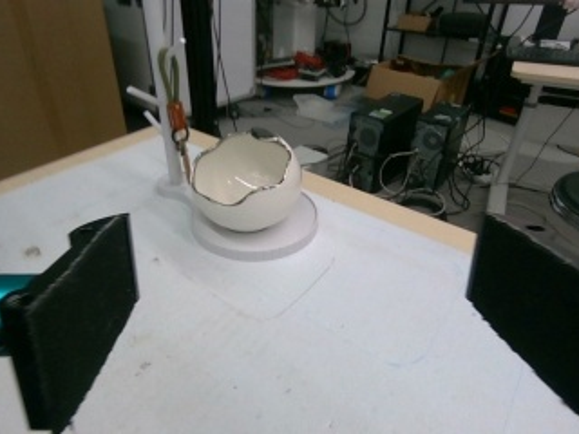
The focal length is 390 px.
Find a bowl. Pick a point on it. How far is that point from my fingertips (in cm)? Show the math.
Where the fingertips would meet: at (291, 239), depth ≈ 11.2 cm
Bowl: at (245, 174), depth ≈ 51.6 cm
Forward = object depth − fingertip depth = 51.6 − 11.2 = 40.4 cm
Right of the fingertips ≈ -2.9 cm
Down from the fingertips ≈ -6.1 cm
Total distance = √(forward² + right² + down²) = √(40.4² + (-2.9)² + (-6.1)²) = 41.0 cm
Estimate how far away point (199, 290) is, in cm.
42.3
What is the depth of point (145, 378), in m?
0.34
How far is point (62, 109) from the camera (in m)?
1.88
